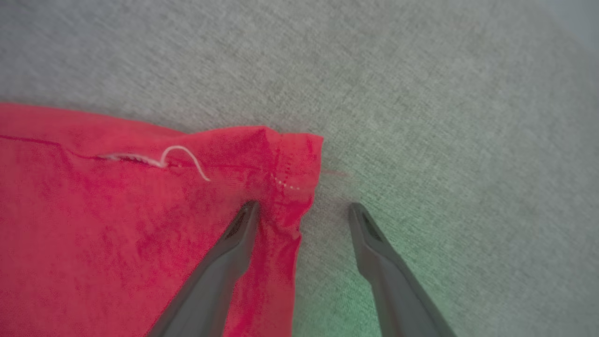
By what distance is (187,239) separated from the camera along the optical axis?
0.097 m

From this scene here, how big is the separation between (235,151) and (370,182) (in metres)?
0.061

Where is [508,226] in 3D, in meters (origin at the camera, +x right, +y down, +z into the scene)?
(0.112, 0.031, 0.119)

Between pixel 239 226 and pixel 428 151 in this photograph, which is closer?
pixel 239 226

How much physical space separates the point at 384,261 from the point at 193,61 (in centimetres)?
10.5

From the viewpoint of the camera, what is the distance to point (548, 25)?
12.5 cm

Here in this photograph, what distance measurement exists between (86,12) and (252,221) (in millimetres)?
108

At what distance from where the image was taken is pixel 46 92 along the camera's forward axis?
0.087 meters

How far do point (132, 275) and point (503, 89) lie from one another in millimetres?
199

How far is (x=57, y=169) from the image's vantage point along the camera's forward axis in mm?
89

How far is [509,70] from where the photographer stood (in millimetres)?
119

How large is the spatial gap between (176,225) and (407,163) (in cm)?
10.6

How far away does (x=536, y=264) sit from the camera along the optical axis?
123mm

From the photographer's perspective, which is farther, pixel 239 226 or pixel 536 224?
pixel 536 224

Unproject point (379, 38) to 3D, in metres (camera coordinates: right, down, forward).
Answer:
(0.038, -0.061, 0.107)

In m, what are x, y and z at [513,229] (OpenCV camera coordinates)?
(0.115, 0.033, 0.119)

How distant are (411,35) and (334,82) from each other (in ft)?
0.153

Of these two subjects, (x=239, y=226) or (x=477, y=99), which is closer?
(x=239, y=226)

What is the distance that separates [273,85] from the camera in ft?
0.325

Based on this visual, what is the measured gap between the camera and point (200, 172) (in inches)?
3.81

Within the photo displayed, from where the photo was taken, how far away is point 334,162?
0.338ft
